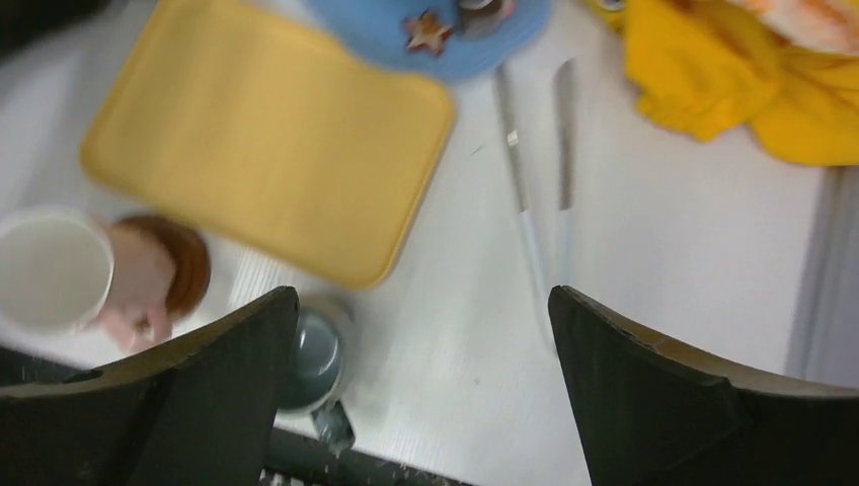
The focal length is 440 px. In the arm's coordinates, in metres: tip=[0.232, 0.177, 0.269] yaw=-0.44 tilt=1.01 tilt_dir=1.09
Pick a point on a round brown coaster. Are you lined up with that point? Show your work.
Round brown coaster: at (180, 240)
Where the gripper would land if it went straight down: (405, 296)
Error right in the picture ~ -0.206 m
Error up in the picture ~ 0.050 m
Picture right, in the arm's axes = (cos(yaw), sin(yaw)) = (cos(-0.44), sin(-0.44)) = (0.905, -0.426)
Picture up, in the arm's axes = (-sin(yaw), cos(yaw)) = (0.426, 0.905)
Move = error right * picture right + error up * picture up = -0.206 * (0.905, -0.426) + 0.050 * (0.426, 0.905) = (-0.165, 0.133) m
Goal = tip + move = (0.232, 0.177) + (-0.165, 0.133) = (0.067, 0.310) m
Distance to move = sqrt((-0.165)**2 + 0.133**2) = 0.212 m
Lined up (within 0.02 m)? 0.212 >= 0.02, so no
